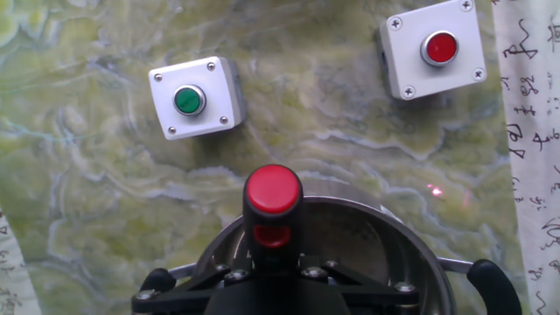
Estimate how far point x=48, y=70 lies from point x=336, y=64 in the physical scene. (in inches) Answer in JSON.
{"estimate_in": 12.9}
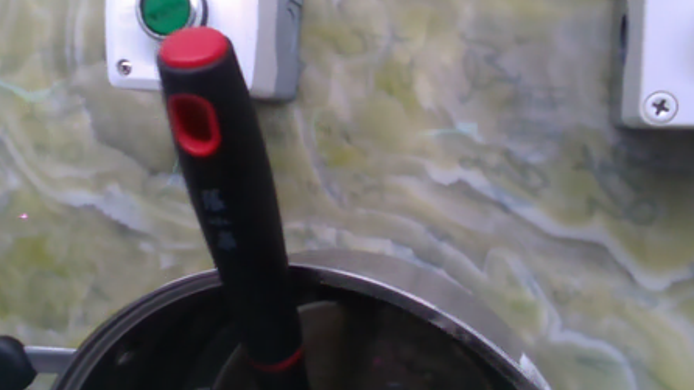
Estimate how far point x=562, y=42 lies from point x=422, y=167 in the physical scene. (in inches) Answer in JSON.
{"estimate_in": 3.5}
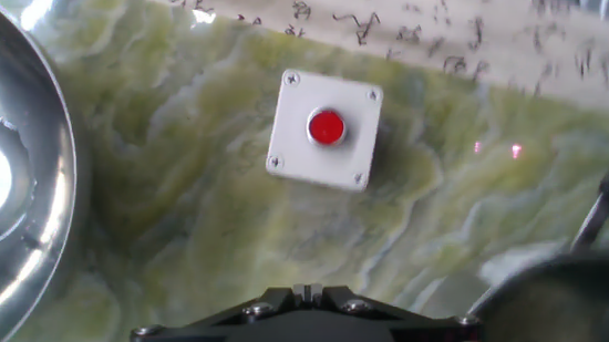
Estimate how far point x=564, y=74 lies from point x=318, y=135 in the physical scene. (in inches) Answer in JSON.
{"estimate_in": 9.9}
